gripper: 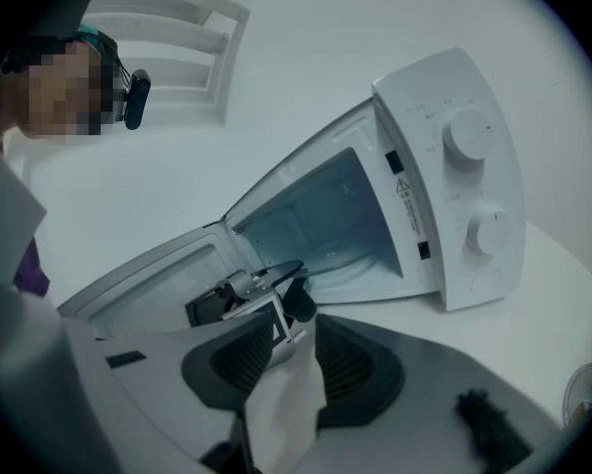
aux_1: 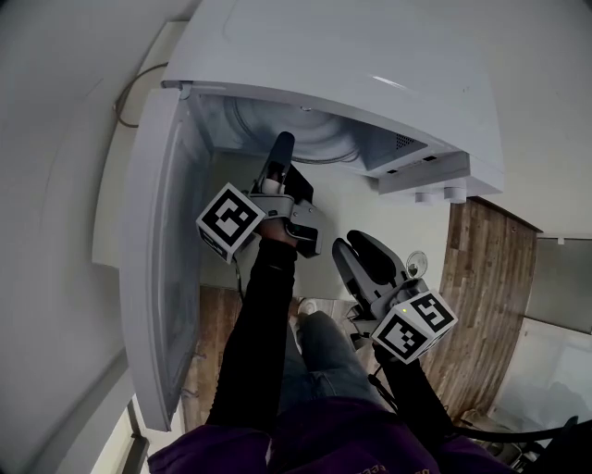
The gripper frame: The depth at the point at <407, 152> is 103 millimetres.
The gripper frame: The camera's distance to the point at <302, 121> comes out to 482 millimetres.
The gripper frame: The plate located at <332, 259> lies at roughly 372 millimetres from the camera.
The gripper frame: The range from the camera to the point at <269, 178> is 210 millimetres.
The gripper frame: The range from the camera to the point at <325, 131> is 146 millimetres.
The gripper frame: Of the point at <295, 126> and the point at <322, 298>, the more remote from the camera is the point at <295, 126>.
